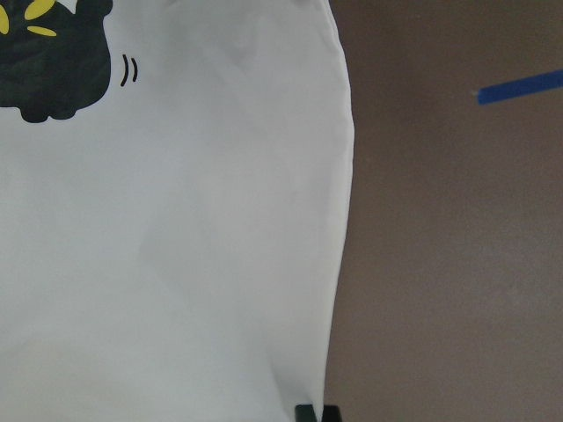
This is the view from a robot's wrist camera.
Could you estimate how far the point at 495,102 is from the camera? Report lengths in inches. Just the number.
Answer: 10.0
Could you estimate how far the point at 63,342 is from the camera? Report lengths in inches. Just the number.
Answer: 11.3
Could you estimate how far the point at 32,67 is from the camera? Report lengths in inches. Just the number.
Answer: 10.8
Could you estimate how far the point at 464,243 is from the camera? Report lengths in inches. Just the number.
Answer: 11.2
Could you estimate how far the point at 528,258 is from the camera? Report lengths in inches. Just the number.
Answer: 11.0
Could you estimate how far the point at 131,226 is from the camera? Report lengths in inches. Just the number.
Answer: 11.0
